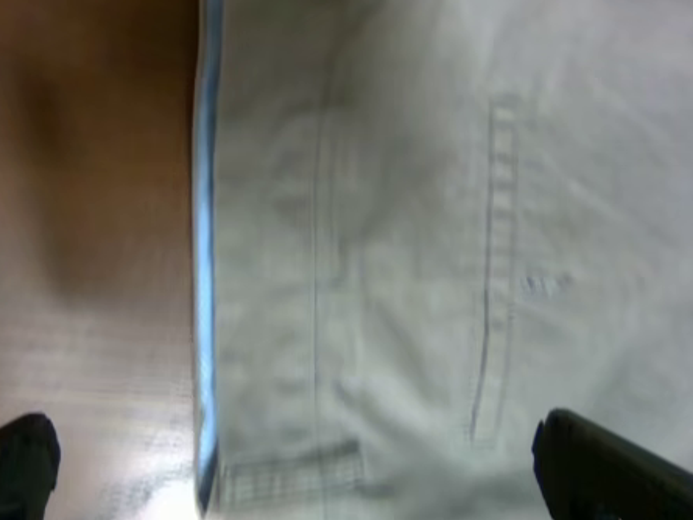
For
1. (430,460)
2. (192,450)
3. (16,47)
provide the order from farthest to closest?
(430,460)
(192,450)
(16,47)

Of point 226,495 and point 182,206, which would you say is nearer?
point 182,206

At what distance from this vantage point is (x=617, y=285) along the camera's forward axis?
25.1cm

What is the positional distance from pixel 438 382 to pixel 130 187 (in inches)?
5.78

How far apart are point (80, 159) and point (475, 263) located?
0.514 ft

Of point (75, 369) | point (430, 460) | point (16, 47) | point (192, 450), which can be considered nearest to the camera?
point (16, 47)

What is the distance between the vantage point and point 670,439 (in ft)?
0.93

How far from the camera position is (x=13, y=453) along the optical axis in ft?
0.25

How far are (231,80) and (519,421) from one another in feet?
0.64

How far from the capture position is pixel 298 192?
0.18 meters

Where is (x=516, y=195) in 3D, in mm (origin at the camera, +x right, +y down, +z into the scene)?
(71, -27, 220)

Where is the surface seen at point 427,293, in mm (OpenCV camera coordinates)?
(32, 14, 212)

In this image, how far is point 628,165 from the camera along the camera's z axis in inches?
9.47

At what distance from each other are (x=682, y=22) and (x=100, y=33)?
245mm

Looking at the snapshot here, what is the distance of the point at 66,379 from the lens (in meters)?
0.16

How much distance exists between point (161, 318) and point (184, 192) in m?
0.04

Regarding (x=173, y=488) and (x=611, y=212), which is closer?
(x=173, y=488)

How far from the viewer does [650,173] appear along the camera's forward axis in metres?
0.25

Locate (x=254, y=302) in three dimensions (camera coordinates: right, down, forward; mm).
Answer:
(-34, 16, 185)

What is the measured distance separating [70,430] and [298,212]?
11.1 centimetres

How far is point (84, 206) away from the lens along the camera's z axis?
6.19 inches

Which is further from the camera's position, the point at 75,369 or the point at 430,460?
the point at 430,460

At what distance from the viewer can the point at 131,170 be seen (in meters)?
0.16
